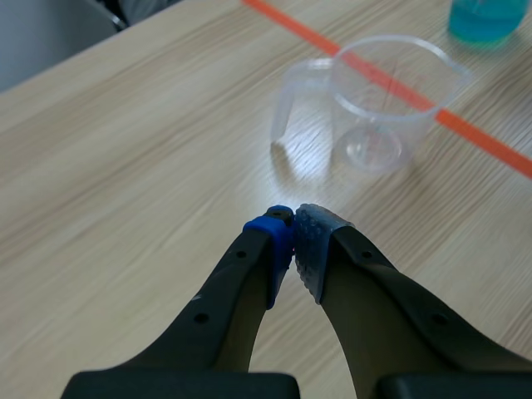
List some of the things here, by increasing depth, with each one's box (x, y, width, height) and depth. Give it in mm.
clear plastic measuring cup: [271, 35, 199, 138]; 301 mm
orange tape strip: [242, 0, 290, 179]; 304 mm
container with blue liquid: [449, 0, 81, 42]; 354 mm

